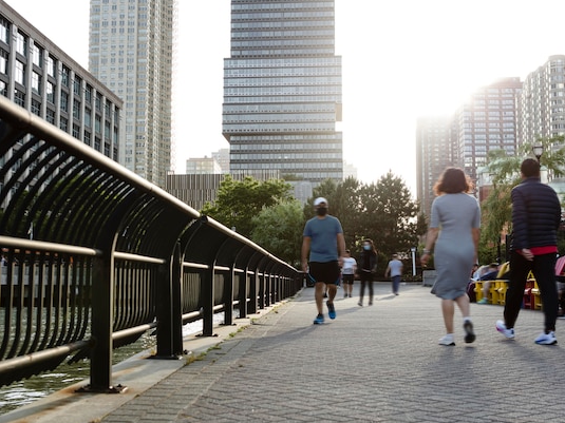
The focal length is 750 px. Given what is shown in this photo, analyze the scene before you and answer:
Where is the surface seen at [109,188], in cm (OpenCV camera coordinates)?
(-96, -13, 416)

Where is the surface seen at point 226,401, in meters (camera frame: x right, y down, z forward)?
(-0.32, 1.08, 4.27)

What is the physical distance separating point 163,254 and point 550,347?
3.96m

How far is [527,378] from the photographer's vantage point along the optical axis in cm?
523

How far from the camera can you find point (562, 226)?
1734cm

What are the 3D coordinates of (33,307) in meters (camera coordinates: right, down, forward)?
(-1.14, 0.44, 3.43)

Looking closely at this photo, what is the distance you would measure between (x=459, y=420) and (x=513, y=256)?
15.4 ft

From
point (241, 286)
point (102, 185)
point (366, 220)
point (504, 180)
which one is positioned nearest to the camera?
point (102, 185)

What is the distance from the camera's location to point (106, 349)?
4.32 m

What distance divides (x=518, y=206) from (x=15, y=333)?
237 inches

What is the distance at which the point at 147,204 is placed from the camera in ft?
16.2

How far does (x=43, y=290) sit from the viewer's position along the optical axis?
354 cm

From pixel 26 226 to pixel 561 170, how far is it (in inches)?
2152

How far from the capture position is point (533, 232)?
310 inches

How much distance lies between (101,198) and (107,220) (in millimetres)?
219

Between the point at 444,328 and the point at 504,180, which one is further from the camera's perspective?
the point at 504,180

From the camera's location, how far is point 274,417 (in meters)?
3.80

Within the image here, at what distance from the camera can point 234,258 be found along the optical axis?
1032cm

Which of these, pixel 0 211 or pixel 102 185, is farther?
pixel 102 185

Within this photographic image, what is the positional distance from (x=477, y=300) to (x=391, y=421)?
17812 mm

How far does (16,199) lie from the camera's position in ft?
10.2

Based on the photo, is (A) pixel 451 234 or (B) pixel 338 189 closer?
(A) pixel 451 234

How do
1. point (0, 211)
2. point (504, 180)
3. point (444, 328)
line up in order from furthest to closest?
point (504, 180), point (444, 328), point (0, 211)
